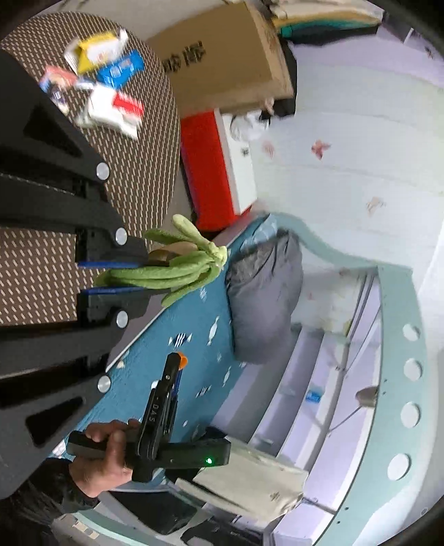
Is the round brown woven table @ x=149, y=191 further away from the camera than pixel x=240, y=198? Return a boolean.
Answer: false
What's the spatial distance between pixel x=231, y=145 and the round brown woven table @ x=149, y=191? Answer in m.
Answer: 0.977 metres
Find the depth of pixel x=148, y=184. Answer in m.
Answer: 0.335 metres
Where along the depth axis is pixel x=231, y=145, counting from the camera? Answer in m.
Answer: 1.069 metres
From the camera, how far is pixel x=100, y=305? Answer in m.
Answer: 0.069 metres
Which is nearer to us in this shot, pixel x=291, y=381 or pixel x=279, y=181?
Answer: pixel x=279, y=181
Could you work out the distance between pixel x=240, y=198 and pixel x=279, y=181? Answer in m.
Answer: 0.343 metres
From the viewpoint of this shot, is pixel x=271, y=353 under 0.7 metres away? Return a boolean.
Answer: false
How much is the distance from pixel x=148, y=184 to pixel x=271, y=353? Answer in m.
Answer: 1.415 metres
